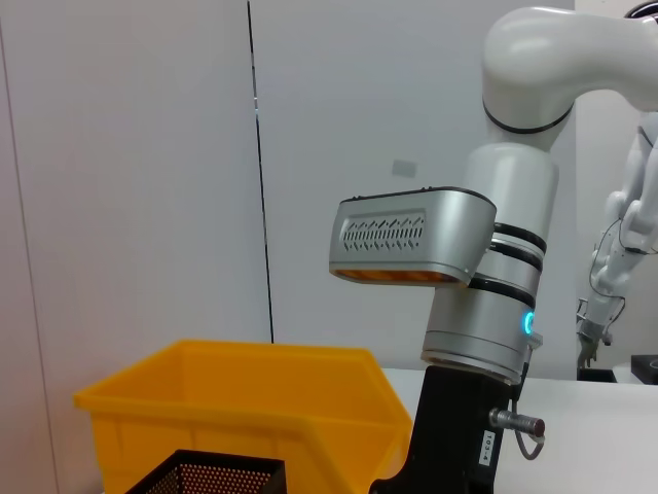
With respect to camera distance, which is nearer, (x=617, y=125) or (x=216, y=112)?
(x=216, y=112)

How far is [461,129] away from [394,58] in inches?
4.79

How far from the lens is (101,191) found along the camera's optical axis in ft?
1.867

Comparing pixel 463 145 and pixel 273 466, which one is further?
pixel 463 145

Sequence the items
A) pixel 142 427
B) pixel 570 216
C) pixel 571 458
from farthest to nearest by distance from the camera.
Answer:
pixel 570 216, pixel 571 458, pixel 142 427

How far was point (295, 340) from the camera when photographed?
887 mm

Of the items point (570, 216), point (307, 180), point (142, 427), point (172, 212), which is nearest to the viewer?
point (142, 427)

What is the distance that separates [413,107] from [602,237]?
1.331 metres

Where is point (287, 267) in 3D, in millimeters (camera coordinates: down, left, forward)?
(25, 48, 873)

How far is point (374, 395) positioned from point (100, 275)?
26.7cm

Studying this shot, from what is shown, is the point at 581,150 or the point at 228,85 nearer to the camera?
the point at 228,85

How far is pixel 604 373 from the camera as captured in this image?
7.680 ft

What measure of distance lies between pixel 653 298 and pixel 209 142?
2.150 meters

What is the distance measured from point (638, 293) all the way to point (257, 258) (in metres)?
1.995

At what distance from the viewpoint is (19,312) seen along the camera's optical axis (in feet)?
1.590

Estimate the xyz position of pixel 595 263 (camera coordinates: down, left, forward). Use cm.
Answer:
(4.5, -82.3, 189.9)

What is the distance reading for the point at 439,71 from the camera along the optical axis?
770 mm

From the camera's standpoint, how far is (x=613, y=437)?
1.985 feet

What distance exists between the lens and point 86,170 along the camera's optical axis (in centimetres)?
55.3

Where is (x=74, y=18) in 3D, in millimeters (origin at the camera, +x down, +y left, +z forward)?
(-198, 211, 540)

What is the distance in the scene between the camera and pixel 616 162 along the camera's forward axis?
7.628ft

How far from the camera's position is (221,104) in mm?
771

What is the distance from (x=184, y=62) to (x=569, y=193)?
0.473 m
